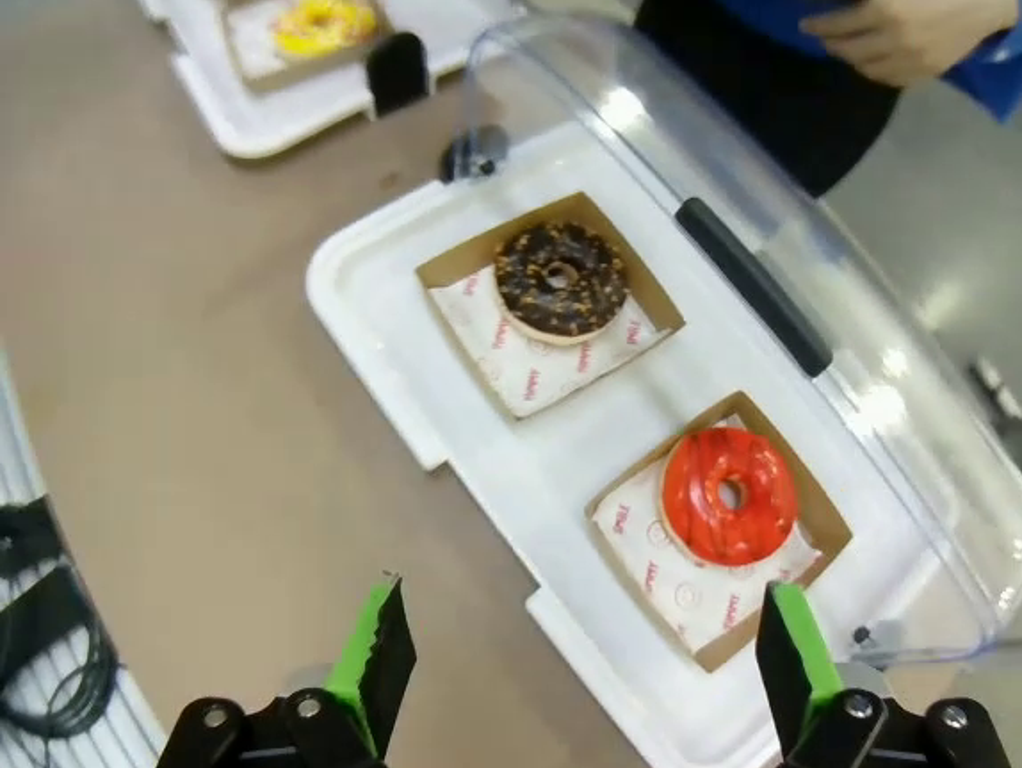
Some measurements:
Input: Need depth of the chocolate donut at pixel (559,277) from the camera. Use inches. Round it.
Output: 18 in
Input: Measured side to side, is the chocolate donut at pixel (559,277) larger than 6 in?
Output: no
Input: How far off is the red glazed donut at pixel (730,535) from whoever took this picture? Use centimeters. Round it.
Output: 39 cm
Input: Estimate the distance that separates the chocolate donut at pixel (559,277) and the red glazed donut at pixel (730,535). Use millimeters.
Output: 213 mm
